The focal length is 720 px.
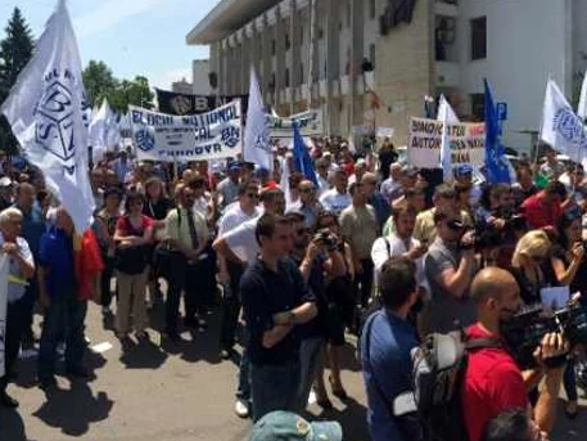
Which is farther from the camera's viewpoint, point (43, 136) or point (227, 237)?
point (227, 237)

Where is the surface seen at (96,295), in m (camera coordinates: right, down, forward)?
(-2.23, 0.85, 8.19)

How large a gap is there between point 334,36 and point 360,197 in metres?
34.9

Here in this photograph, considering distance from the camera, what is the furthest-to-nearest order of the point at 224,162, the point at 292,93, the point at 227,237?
the point at 292,93
the point at 224,162
the point at 227,237

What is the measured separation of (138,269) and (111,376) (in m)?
1.49

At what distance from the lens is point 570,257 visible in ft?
20.7

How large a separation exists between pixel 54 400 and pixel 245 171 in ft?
18.2

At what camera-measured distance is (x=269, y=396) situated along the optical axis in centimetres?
474

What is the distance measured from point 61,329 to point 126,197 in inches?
85.3

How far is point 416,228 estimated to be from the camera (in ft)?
23.7

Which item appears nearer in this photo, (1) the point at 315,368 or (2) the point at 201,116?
(1) the point at 315,368

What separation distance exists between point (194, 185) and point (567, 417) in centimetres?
530

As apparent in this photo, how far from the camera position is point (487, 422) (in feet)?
8.68

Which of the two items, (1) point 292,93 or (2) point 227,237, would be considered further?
(1) point 292,93

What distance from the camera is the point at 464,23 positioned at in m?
33.0

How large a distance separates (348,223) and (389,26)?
90.0 feet

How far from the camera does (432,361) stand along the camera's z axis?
281 centimetres

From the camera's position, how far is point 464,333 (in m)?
3.29

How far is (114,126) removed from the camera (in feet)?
71.5

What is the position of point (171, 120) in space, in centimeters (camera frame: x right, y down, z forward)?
(-195, -160, 1145)

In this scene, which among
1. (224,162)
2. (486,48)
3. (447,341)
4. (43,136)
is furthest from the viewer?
(486,48)

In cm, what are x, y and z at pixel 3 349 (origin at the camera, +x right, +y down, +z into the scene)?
(-217, 96, 540)

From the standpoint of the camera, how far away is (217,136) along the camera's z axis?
37.9ft
